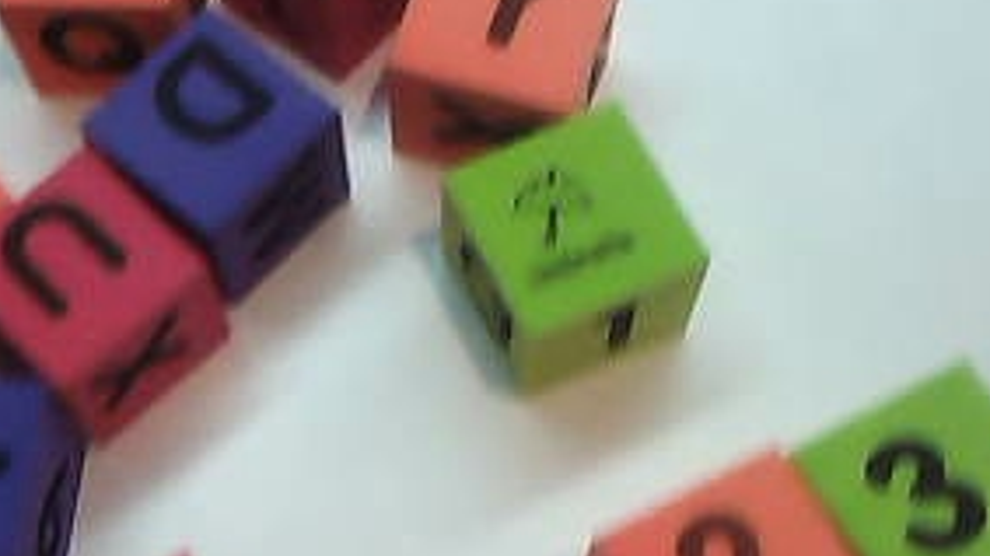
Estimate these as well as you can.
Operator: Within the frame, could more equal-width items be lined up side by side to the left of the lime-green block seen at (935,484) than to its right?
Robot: yes
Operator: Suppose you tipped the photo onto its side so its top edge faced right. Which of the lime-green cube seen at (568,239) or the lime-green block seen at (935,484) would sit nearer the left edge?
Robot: the lime-green block
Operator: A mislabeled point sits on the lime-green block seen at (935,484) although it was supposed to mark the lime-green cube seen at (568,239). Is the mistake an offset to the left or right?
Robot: right
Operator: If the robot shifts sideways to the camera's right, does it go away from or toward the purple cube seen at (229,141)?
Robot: away from
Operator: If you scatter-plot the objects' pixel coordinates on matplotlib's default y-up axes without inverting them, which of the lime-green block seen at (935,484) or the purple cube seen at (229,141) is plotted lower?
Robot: the purple cube
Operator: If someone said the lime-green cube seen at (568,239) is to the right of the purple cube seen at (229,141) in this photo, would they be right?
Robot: yes
